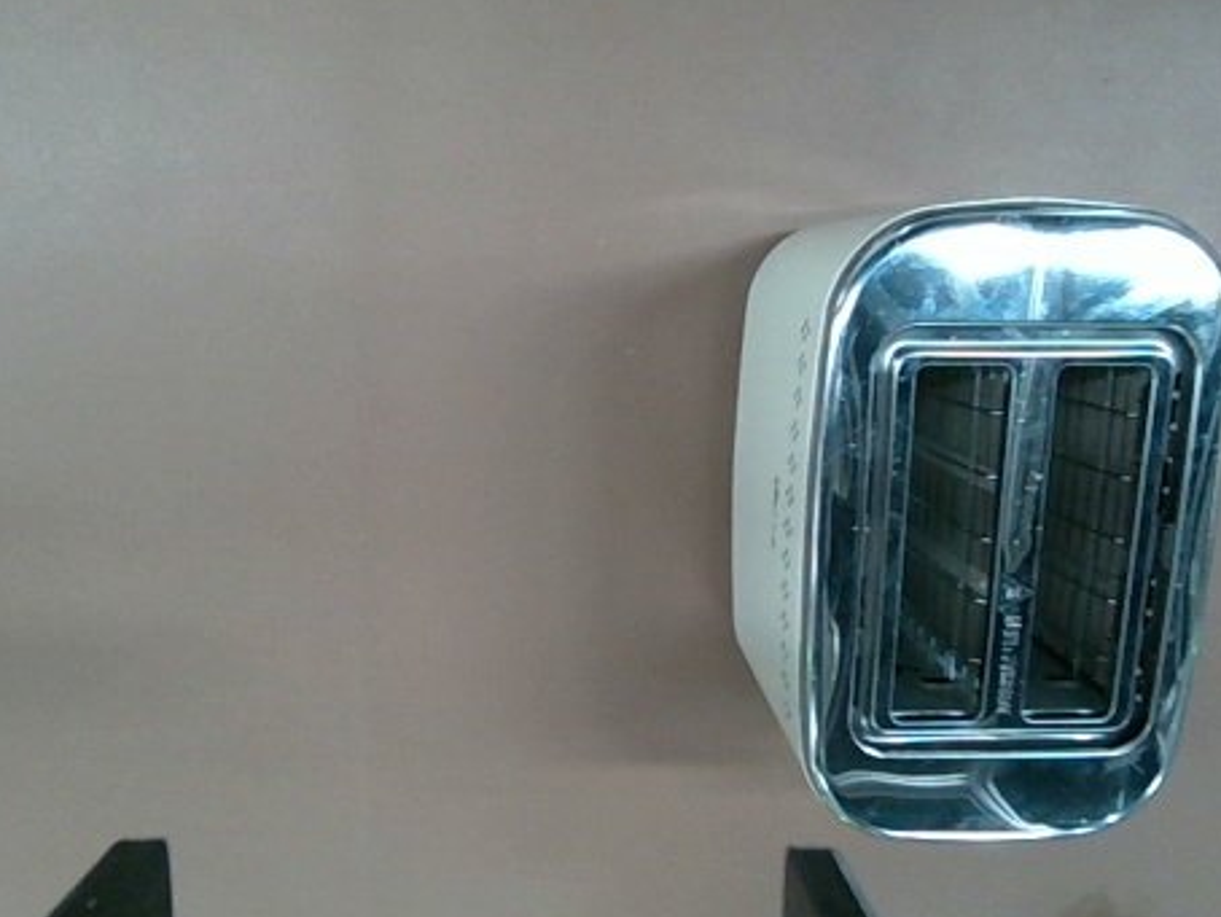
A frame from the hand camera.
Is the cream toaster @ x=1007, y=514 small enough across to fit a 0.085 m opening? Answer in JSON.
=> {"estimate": false}
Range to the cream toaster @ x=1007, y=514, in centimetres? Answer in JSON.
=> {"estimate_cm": 38.6}
